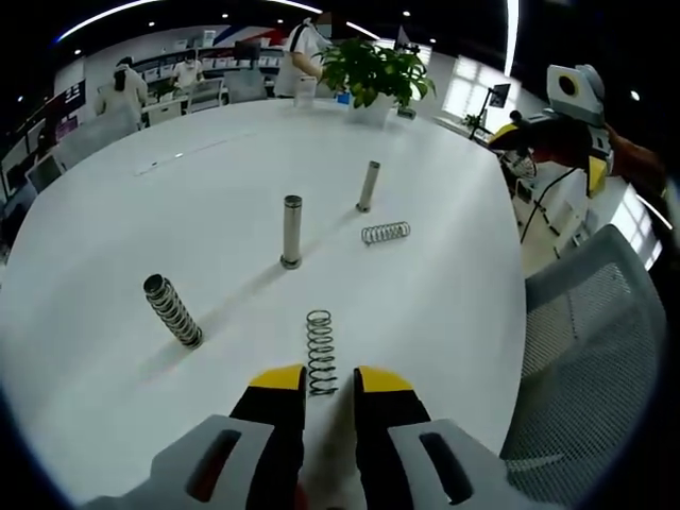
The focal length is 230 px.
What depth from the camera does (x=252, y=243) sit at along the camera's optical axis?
0.606 feet

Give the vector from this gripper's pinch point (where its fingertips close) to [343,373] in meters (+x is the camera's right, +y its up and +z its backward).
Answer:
(0.002, -0.006, -0.009)

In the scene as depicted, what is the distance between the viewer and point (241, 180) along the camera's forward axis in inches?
10.23

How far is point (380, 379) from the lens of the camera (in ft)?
0.304

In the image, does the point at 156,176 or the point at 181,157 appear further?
the point at 181,157

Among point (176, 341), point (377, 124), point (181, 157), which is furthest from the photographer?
point (377, 124)

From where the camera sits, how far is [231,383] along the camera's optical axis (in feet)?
0.351

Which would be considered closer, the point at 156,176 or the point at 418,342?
the point at 418,342

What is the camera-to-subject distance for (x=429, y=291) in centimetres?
18.0

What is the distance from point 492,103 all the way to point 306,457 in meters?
3.200

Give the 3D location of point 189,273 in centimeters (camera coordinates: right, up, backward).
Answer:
(-11.5, -0.7, -15.2)

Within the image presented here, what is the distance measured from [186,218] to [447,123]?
346.3 cm

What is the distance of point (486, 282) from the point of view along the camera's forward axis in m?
0.202

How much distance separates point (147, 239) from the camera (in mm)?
166

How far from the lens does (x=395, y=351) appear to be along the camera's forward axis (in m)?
0.139

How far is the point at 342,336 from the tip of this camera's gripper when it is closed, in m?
0.029

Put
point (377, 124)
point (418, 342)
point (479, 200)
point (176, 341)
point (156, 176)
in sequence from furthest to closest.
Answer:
point (377, 124)
point (479, 200)
point (156, 176)
point (418, 342)
point (176, 341)

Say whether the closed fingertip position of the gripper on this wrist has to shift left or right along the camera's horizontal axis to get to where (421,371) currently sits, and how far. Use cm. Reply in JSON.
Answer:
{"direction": "right", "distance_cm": 5.4}

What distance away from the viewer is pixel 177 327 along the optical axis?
9.7 centimetres

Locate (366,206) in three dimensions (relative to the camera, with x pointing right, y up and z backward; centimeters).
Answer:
(3.5, 6.5, -24.3)

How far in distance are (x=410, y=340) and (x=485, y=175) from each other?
2.171ft

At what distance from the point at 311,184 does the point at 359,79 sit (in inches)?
20.55

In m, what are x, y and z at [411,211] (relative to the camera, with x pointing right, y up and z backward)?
(0.097, 0.067, -0.267)

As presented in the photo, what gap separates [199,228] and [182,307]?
11.9cm

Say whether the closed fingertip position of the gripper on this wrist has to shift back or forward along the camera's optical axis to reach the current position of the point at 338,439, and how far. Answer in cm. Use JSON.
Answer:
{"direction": "back", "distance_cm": 2.0}

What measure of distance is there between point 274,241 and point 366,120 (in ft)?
2.207

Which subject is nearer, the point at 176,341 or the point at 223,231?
the point at 176,341
